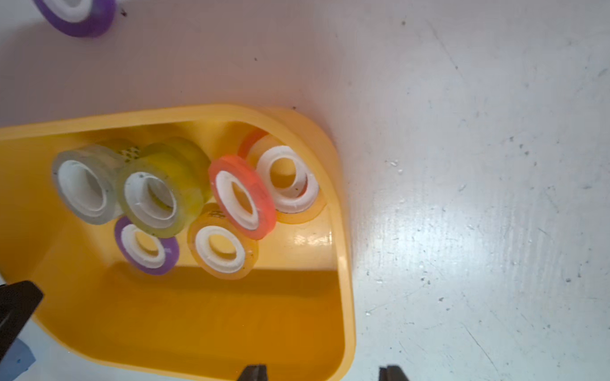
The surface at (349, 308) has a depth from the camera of 15 centimeters.
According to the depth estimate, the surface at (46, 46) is 22 centimeters from the camera.
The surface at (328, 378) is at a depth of 17 centimeters.
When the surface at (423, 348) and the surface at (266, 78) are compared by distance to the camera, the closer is the surface at (266, 78).
